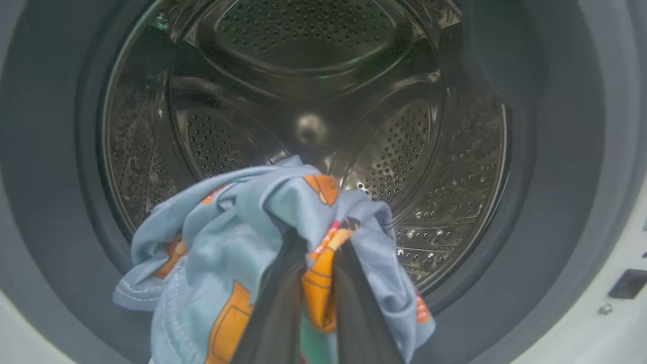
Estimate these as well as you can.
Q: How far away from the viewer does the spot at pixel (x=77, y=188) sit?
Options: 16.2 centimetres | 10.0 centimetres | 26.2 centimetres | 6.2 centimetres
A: 16.2 centimetres
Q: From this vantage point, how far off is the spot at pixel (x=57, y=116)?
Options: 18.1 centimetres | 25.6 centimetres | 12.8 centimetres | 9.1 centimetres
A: 12.8 centimetres
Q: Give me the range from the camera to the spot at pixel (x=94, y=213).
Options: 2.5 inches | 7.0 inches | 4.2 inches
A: 7.0 inches
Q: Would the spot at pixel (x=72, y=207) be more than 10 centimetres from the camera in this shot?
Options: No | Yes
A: Yes
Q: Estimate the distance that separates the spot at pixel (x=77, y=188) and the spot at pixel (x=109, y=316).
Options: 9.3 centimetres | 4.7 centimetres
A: 9.3 centimetres
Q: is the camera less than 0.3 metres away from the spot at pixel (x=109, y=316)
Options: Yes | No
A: Yes
